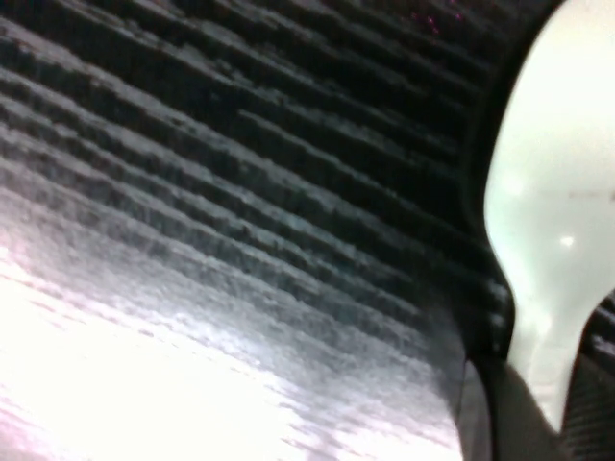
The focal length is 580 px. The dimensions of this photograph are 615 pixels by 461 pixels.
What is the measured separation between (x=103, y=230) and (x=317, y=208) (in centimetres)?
4.0

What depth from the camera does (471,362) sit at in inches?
4.44

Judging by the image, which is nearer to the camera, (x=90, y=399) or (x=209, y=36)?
(x=209, y=36)

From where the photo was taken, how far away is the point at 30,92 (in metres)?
0.099

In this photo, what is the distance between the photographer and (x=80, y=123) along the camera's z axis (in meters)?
0.101

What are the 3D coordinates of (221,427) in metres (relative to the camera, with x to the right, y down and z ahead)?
(-0.018, 0.040, 0.126)

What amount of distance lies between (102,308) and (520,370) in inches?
3.17

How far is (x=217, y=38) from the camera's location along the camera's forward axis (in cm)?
9.6

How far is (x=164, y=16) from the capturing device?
0.311 ft

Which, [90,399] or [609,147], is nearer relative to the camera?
[609,147]

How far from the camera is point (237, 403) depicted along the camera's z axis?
12.4cm

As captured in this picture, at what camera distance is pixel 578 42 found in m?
0.090

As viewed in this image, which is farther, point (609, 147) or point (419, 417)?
point (419, 417)

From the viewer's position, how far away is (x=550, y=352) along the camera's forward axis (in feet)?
0.351

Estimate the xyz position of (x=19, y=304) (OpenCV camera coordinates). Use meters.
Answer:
(-0.055, 0.012, 0.114)

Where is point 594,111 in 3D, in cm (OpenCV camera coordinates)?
(4.5, -2.1, 9.2)

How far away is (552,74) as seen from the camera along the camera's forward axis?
0.092m

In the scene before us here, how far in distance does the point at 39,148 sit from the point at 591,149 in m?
0.092

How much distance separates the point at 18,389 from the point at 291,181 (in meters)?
0.071

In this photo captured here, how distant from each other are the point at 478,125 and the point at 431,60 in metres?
0.014
